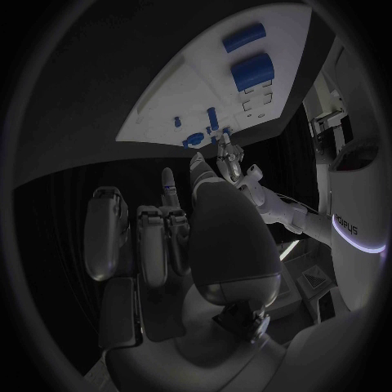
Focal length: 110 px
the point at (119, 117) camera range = 0.16 m.
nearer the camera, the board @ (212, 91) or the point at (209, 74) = The point at (209, 74).
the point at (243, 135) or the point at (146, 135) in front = The point at (146, 135).
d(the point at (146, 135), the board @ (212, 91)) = 0.19 m.
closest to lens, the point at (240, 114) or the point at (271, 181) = The point at (240, 114).
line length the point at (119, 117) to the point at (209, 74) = 0.17 m.
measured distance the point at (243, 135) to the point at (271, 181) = 0.96 m.
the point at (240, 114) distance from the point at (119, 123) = 0.30 m.
